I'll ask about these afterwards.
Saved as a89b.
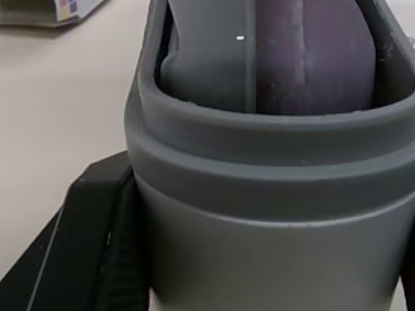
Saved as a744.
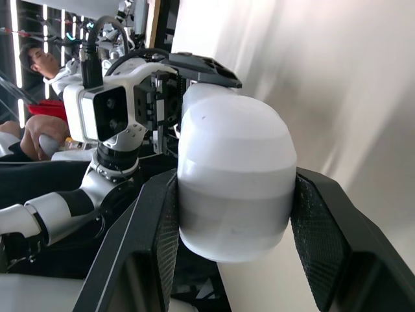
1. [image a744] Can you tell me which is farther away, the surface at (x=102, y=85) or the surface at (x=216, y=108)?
Probably the surface at (x=102, y=85).
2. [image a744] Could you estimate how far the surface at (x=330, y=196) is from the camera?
70 millimetres, roughly.
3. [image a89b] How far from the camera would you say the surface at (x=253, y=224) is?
Looks like 70 millimetres.
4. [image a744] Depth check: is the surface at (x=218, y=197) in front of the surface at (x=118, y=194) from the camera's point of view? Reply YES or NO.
YES
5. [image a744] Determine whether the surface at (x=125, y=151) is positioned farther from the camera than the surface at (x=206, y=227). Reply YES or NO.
YES
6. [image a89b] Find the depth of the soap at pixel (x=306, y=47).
About 72 millimetres from the camera.
